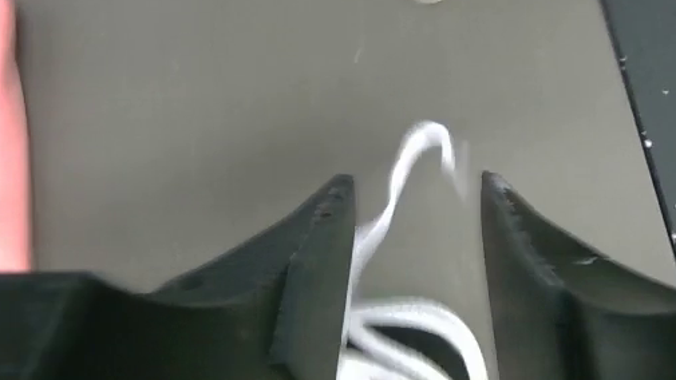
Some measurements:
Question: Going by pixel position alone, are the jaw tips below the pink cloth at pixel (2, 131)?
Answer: yes

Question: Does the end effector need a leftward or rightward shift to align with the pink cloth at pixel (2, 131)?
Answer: left

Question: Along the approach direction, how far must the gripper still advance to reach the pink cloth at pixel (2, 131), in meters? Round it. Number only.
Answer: 0.09

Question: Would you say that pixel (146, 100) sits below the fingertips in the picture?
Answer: no

